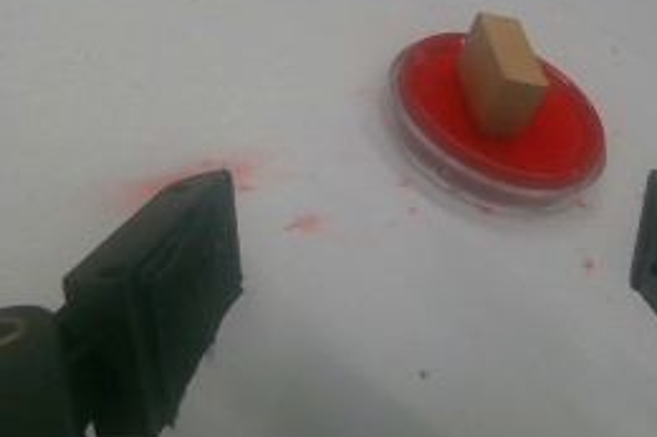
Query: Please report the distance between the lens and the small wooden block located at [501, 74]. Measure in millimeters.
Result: I'd say 160 millimeters.
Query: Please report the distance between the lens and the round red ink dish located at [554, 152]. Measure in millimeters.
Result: I'd say 178 millimeters.
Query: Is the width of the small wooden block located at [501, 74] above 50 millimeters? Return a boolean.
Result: false
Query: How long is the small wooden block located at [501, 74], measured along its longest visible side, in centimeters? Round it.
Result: It's about 4 centimeters long.
